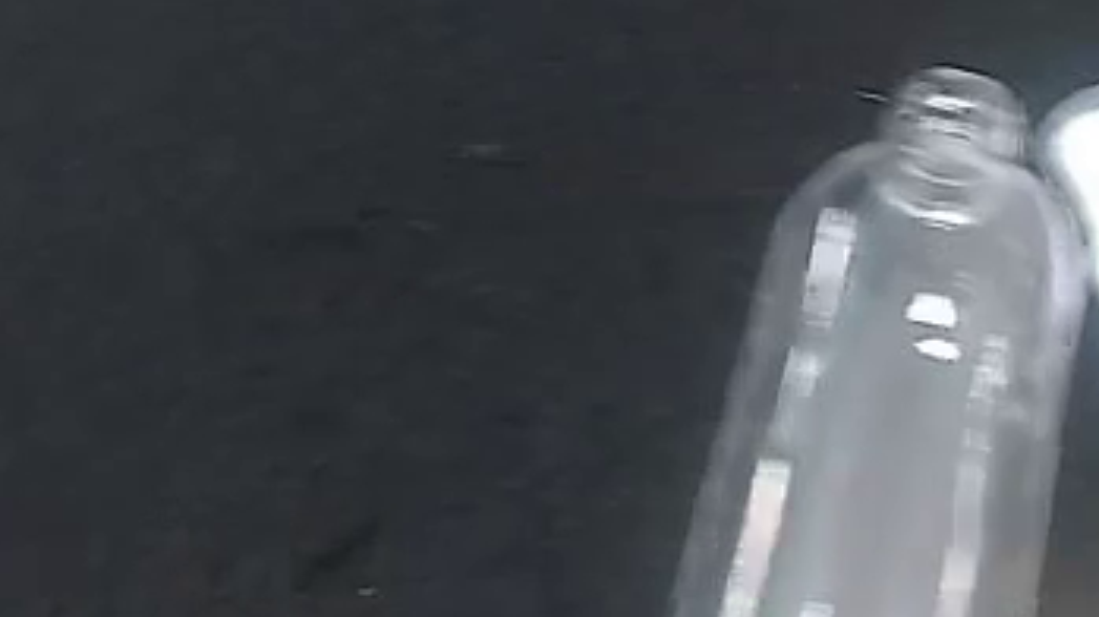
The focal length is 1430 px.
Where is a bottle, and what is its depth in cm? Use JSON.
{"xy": [873, 514], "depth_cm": 18.1}
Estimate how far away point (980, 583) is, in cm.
18.2
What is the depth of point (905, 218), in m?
0.198
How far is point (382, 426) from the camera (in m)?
0.218
